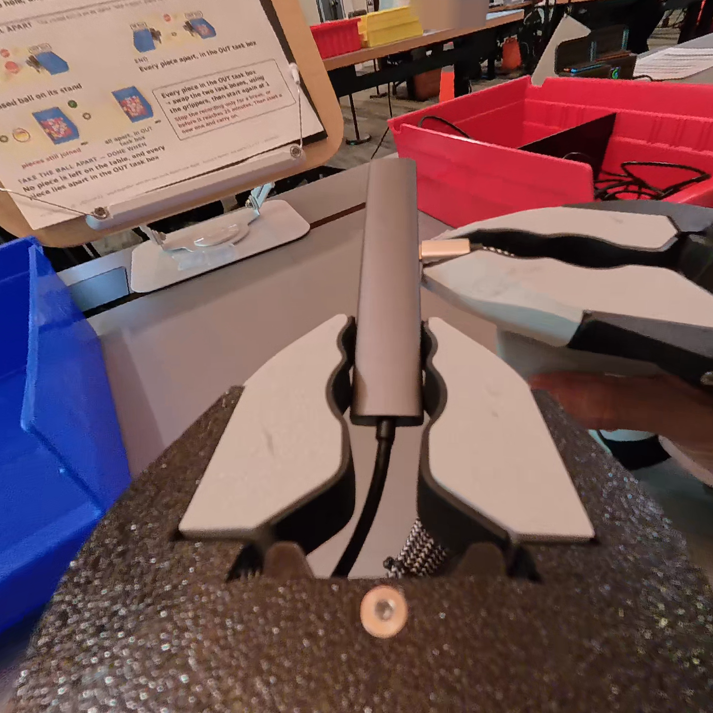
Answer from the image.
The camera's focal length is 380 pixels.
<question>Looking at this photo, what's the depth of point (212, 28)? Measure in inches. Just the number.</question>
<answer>14.7</answer>
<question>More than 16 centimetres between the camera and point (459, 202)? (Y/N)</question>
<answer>Y</answer>
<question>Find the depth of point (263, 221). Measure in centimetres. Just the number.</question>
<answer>54.5</answer>
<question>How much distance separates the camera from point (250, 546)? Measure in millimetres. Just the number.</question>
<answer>64</answer>
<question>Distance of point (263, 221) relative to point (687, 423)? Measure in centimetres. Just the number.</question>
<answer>53.3</answer>
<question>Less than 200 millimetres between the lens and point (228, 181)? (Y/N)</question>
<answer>N</answer>
